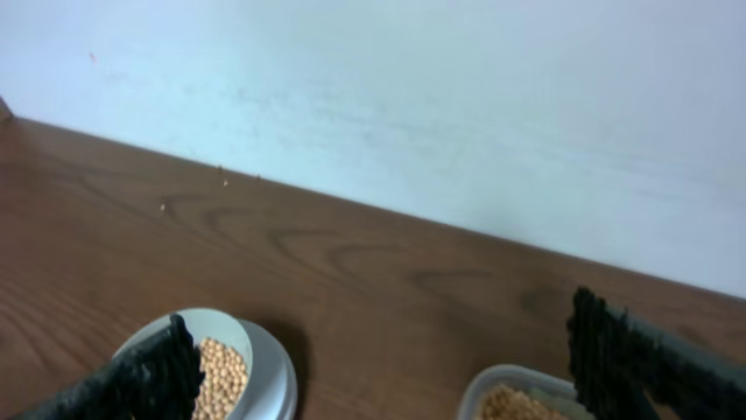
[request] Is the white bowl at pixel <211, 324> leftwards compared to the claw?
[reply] Yes
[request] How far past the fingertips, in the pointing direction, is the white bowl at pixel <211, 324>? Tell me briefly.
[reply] That'd be 19.7 centimeters.
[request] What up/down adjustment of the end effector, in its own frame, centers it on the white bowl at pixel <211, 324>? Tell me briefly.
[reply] Move 17.0 centimeters down.
